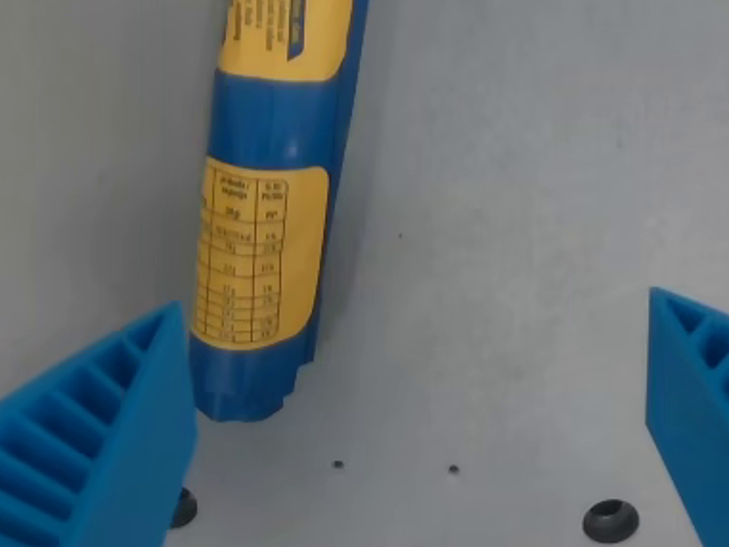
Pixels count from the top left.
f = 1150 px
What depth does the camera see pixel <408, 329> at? 13.3 in
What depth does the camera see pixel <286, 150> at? 11.0 in
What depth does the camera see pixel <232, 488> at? 14.3 in
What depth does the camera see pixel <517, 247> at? 12.8 in
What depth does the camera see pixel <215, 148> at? 11.2 in
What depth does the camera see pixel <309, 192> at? 11.3 in
